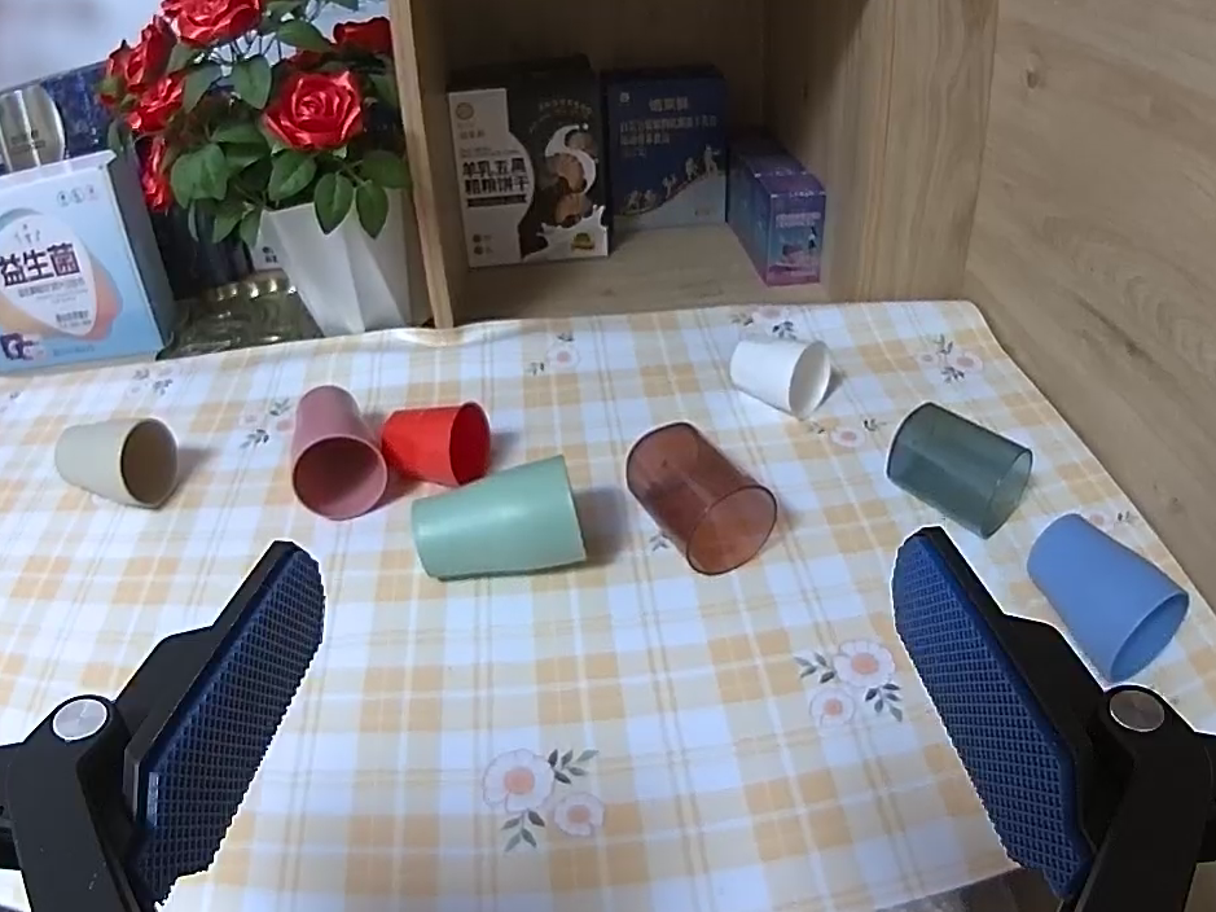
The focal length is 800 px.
the mint-green cup located at (517,520) z-depth (centimeters)	48.5
the brown translucent cup located at (703,501) measured width (centimeters)	6.2
the mint-green cup located at (517,520)_width (centimeters)	6.3
depth at the pink cup located at (337,461) (centimeters)	58.9
length of the brown translucent cup located at (703,501) (centimeters)	10.9
